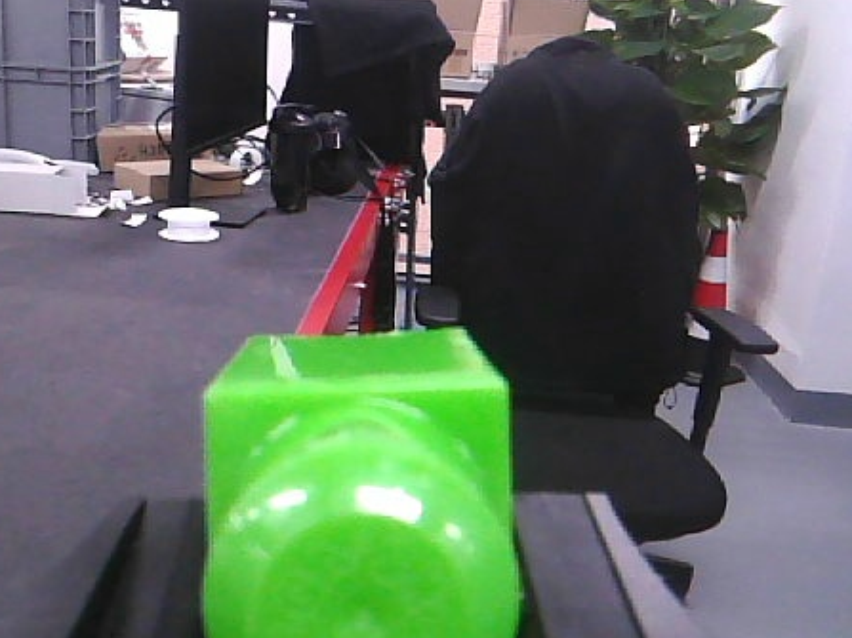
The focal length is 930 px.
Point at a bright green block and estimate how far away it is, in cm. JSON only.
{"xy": [363, 595], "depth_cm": 7.8}
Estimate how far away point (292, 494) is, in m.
0.081
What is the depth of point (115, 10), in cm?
207.8
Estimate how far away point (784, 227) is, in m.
2.956
